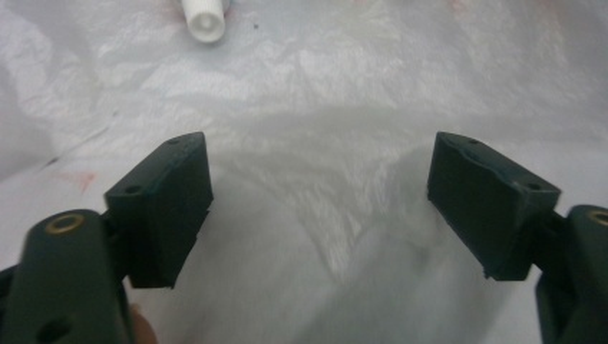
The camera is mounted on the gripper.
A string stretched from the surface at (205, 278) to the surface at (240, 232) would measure sixteen millimetres.
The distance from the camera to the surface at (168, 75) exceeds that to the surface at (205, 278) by twenty-seven millimetres.
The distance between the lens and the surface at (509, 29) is one hundred thirty-seven millimetres.
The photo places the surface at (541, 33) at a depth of one hundred thirty-seven millimetres.
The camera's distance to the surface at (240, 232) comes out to ninety-seven millimetres.
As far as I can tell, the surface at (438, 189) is ninety-four millimetres from the camera.
